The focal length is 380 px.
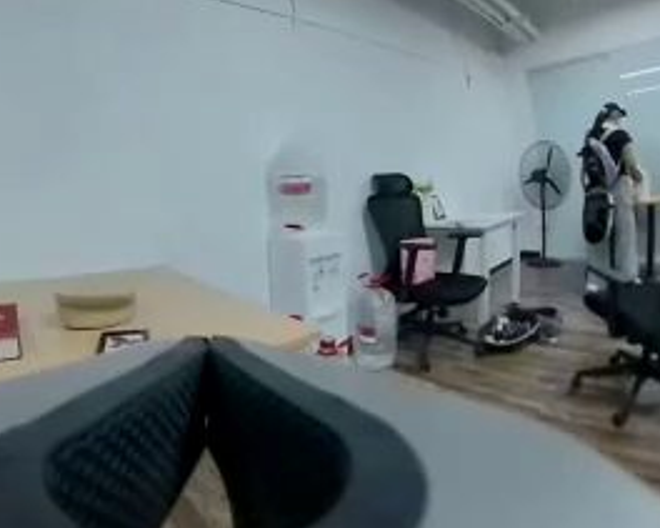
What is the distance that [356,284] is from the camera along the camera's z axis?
8.308 feet

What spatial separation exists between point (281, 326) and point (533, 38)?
5122 mm

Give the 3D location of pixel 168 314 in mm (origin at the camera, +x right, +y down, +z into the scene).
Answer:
(-432, 155, 1000)

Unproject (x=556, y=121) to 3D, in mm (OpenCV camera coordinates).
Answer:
(2857, -1540, 4378)

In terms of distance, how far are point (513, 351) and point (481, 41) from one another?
11.720 feet

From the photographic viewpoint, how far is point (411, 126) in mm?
2993

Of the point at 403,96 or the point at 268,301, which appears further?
the point at 403,96

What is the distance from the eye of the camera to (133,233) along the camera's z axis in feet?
4.938

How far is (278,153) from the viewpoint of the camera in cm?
192.4

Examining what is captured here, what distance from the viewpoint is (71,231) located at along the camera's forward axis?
1301 millimetres

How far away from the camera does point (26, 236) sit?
3.842ft

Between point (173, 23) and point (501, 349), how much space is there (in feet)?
9.000

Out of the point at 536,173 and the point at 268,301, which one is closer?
the point at 268,301

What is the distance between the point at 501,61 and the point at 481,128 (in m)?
1.436

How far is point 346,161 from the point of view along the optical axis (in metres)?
2.446

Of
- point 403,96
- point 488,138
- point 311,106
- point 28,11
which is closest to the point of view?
point 28,11

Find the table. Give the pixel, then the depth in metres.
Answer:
[43,349], 0.691 metres

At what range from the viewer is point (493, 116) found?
4.312 m
